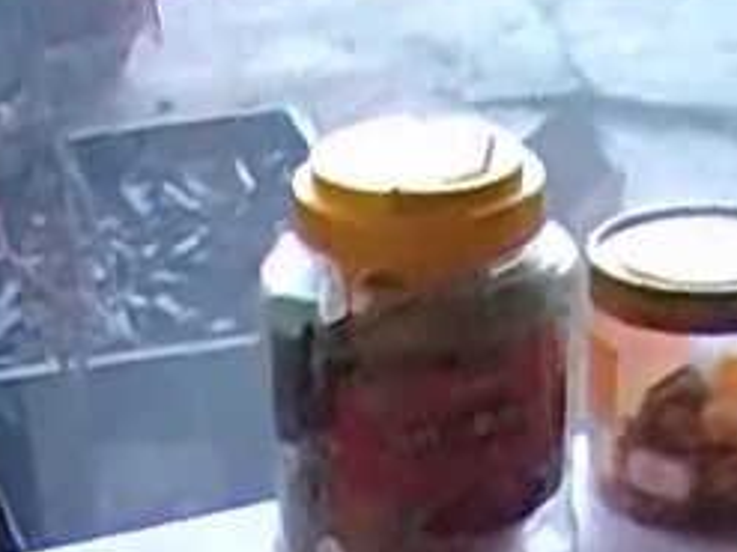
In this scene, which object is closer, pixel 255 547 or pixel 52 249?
pixel 255 547

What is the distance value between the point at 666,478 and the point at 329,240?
0.636 feet

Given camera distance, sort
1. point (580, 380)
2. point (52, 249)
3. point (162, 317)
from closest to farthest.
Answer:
1. point (580, 380)
2. point (52, 249)
3. point (162, 317)

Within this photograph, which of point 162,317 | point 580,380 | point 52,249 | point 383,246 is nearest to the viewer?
point 383,246

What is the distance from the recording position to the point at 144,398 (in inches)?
48.38

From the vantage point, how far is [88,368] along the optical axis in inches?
47.88

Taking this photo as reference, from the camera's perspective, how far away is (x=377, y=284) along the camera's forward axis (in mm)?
595

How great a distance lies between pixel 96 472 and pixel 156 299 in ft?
0.641

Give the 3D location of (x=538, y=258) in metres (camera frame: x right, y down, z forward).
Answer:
(0.058, -0.006, 0.603)

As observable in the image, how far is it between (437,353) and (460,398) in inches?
0.72

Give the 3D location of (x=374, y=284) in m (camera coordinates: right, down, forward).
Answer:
(0.002, 0.003, 0.595)

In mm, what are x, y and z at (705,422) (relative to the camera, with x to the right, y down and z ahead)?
(133, 58, 703)

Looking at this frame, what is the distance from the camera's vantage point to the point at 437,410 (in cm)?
61.2

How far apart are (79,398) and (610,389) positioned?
618 mm

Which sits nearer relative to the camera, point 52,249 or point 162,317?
point 52,249

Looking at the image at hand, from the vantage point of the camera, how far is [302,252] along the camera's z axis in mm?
613

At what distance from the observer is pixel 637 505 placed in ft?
2.313

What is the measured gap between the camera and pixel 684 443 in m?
0.713

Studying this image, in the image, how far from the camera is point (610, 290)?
69.9 cm

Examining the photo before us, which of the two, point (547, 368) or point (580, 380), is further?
point (580, 380)

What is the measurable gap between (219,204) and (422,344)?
1.240 m

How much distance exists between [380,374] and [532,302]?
5.8 centimetres

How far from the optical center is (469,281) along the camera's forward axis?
1.954ft
